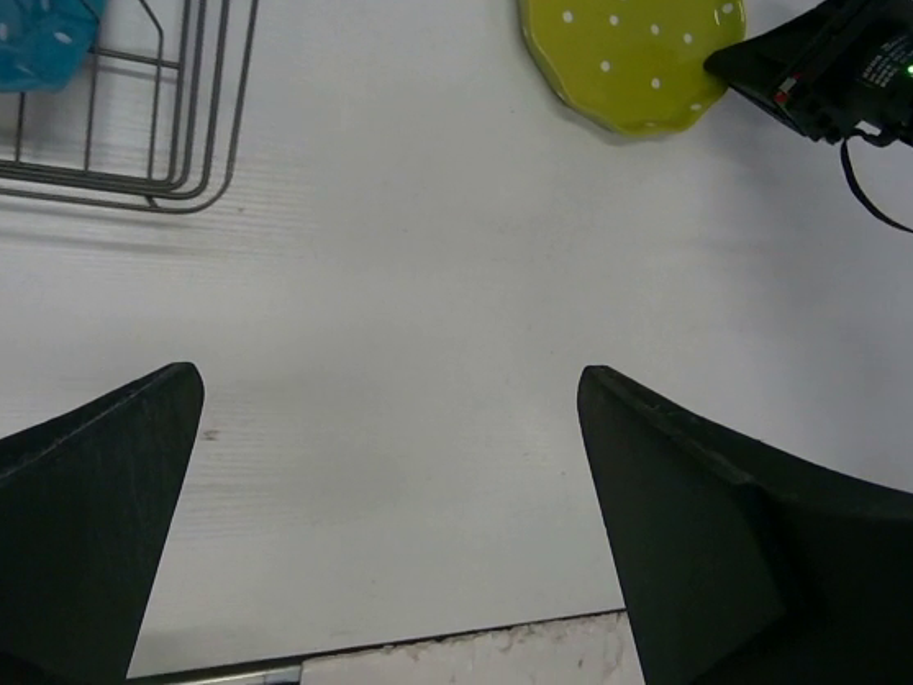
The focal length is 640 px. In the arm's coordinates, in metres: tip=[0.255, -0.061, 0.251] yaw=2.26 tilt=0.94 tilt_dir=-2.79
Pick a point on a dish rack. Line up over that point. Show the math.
Dish rack: pixel (141, 136)
Going straight down, the gripper lands at: (234, 323)
Offset right in the image ≈ -0.050 m
Offset up in the image ≈ 0.103 m
Image right, in the arm's axes = (cos(yaw), sin(yaw)) = (cos(2.26), sin(2.26)) = (-0.636, 0.772)
Image up, in the arm's axes = (-sin(yaw), cos(yaw)) = (-0.772, -0.636)
Move = offset right × image right + offset up × image up = -0.050 × (-0.636, 0.772) + 0.103 × (-0.772, -0.636) = (-0.048, -0.104) m
New position = tip + move = (0.255, -0.061) + (-0.048, -0.104) = (0.207, -0.165) m
Length of the move = √((-0.048)² + (-0.104)²) = 0.115 m
Lined up to begin with (within 0.02 m)? 0.115 ≥ 0.02, so no
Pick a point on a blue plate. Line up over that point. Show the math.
Blue plate: pixel (13, 20)
Going straight down, the gripper lands at: (234, 323)
Offset right in the image ≈ -0.100 m
Offset up in the image ≈ 0.133 m
Image right, in the arm's axes = (cos(yaw), sin(yaw)) = (cos(2.26), sin(2.26)) = (-0.636, 0.772)
Image up, in the arm's axes = (-sin(yaw), cos(yaw)) = (-0.772, -0.636)
Move = offset right × image right + offset up × image up = -0.100 × (-0.636, 0.772) + 0.133 × (-0.772, -0.636) = (-0.039, -0.162) m
New position = tip + move = (0.255, -0.061) + (-0.039, -0.162) = (0.216, -0.223) m
Length of the move = √((-0.039)² + (-0.162)²) = 0.167 m
Lined up to begin with (within 0.02 m)? 0.167 ≥ 0.02, so no
